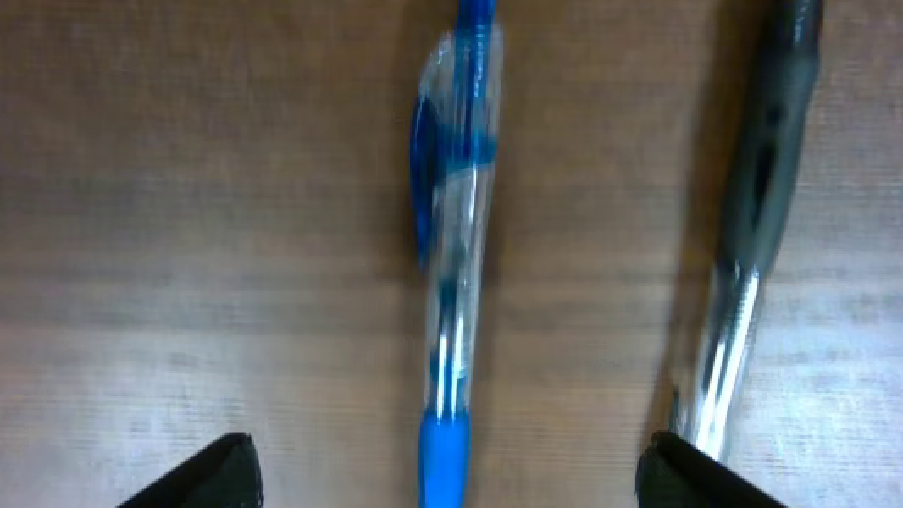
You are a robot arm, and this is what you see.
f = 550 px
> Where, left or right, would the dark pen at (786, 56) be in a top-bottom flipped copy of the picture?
right
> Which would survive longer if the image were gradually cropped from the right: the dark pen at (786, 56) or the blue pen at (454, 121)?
the blue pen
